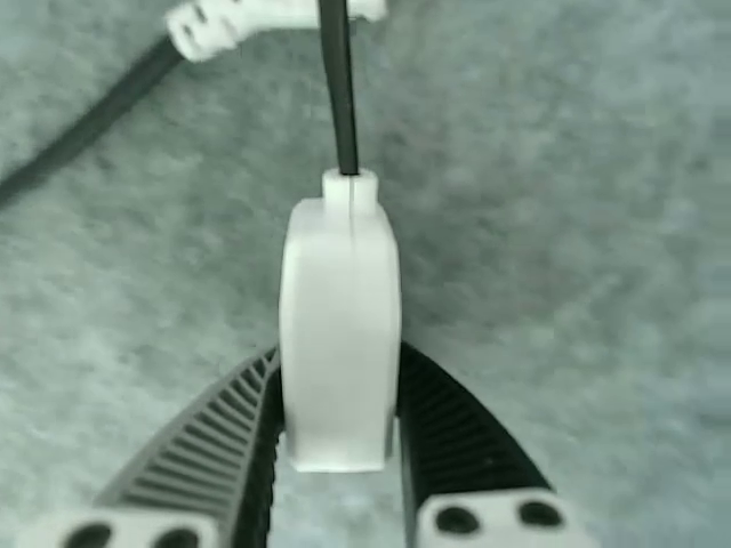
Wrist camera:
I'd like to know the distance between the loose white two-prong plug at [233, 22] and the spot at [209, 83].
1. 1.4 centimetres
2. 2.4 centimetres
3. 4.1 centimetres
1. 1.4 centimetres
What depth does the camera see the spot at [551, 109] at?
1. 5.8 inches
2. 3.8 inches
2. 3.8 inches
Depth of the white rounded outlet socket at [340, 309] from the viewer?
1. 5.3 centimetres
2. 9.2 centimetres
2. 9.2 centimetres
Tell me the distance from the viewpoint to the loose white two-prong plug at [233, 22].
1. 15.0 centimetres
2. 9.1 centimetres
2. 9.1 centimetres
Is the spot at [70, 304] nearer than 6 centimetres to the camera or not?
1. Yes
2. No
2. No
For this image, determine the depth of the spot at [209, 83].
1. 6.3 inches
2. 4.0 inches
2. 4.0 inches
